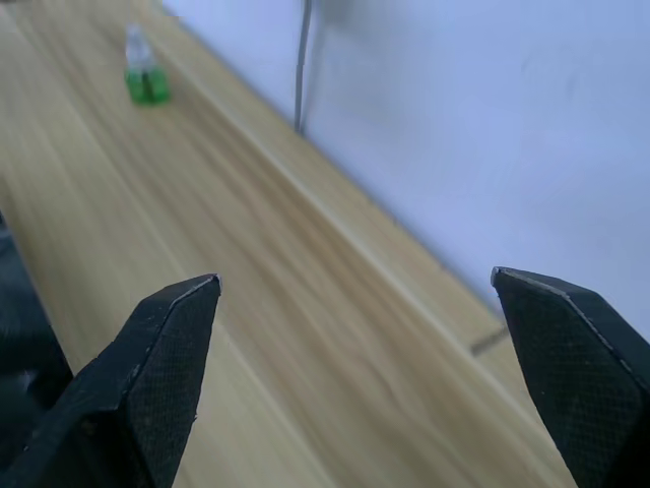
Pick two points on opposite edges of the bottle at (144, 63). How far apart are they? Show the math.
Physical size ≈ 3.6 cm
Edges: (126, 71), (155, 60)
Size in the image = sqrt((155 - 126)^2 + (71 - 60)^2) = 31 px
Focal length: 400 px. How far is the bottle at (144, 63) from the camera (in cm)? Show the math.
Depth = focal length * physical size / size in the image = 400 * 3.6 / 31 = 46.5 cm
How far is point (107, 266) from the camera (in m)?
0.326
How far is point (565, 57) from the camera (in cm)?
23.1
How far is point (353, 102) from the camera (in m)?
0.393
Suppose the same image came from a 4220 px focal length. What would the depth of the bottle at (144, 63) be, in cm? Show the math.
Depth = focal length * physical size / size in the image = 4220 * 3.6 / 31 = 490.1 cm
